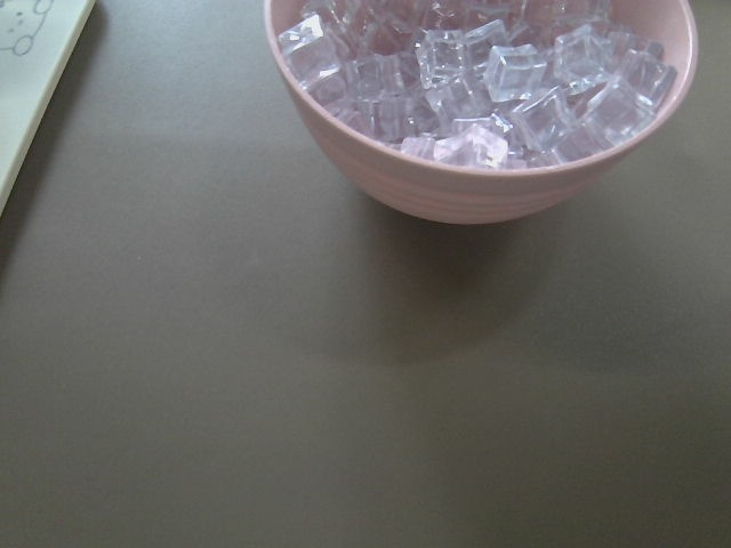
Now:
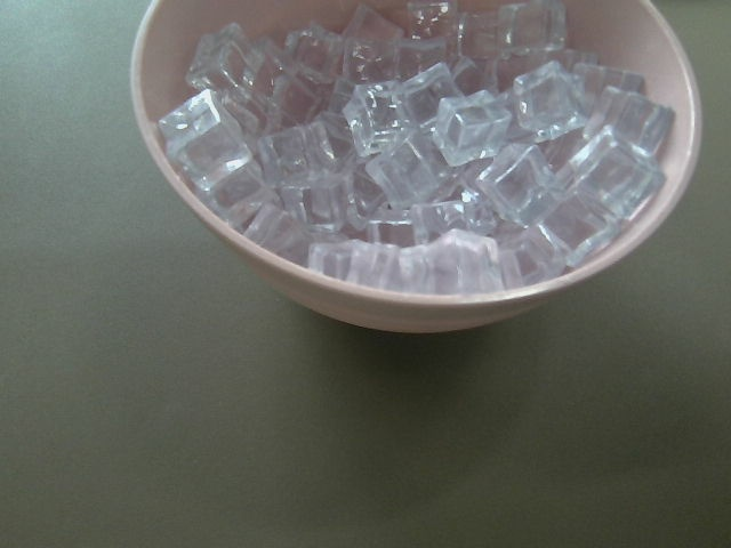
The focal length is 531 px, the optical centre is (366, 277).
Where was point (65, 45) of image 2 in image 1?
out of view
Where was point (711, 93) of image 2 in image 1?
out of view
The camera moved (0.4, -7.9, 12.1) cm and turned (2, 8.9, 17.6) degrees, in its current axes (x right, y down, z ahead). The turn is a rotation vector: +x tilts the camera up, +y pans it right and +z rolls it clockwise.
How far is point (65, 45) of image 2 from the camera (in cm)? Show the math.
Match in image 1: out of view, so can't triangulate
Depth by eye ≈ 33.6 cm
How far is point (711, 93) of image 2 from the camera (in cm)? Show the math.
Match in image 1: out of view, so can't triangulate
Depth by eye ≈ 31.6 cm
